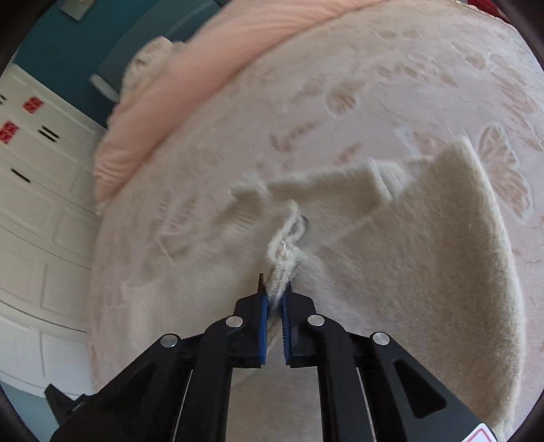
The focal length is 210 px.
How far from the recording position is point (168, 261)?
25.3cm

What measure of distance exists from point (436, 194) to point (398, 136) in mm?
70

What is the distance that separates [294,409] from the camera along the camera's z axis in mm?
108

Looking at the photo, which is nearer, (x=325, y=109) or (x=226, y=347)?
(x=226, y=347)

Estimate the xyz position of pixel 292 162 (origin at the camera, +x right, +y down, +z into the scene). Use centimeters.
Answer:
(1.9, -6.6, 20.2)

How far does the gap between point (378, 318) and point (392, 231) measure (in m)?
0.059

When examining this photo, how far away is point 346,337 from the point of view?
0.068m

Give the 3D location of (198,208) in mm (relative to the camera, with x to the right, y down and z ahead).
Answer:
(-96, -27, 260)

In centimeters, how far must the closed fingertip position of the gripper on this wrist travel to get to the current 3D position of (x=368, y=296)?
6.1

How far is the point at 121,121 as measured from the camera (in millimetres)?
483

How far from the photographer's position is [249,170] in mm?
232

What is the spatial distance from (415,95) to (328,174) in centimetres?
14.5

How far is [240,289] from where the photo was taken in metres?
0.174

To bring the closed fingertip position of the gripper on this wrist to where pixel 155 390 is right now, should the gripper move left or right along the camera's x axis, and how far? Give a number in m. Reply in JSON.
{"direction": "left", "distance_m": 0.038}

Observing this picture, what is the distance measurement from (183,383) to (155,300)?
22.4cm

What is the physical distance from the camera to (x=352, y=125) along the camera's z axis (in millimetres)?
180

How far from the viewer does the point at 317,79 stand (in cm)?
24.5

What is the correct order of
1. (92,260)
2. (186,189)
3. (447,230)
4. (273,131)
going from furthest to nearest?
(92,260) → (186,189) → (273,131) → (447,230)

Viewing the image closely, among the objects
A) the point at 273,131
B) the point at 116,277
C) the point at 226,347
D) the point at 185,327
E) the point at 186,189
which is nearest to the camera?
the point at 226,347

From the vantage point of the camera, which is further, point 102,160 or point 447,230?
point 102,160

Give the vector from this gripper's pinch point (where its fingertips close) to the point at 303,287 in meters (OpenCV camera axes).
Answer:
(0.021, 0.005, 0.017)

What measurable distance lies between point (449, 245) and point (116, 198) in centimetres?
84.2

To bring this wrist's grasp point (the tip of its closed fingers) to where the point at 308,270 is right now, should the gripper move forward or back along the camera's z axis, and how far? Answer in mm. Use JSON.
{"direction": "forward", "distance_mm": 20}

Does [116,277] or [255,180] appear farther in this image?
[116,277]

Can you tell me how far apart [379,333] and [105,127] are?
2206mm

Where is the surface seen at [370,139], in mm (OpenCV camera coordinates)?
(88, -81, 163)

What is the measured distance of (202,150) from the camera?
32.6 cm
